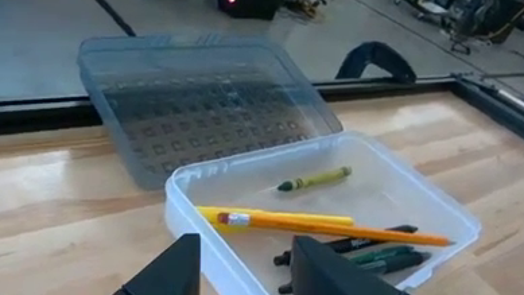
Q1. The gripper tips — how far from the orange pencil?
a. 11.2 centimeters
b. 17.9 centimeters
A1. b. 17.9 centimeters

